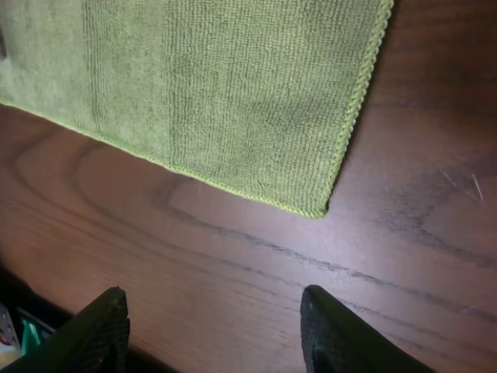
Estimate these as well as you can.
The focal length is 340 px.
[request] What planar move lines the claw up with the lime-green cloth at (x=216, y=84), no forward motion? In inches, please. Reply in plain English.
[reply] Adjust 0.1 in to the right and 1.9 in up.
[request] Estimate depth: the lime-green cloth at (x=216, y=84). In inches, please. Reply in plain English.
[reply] The lime-green cloth at (x=216, y=84) sits about 6.7 in away.
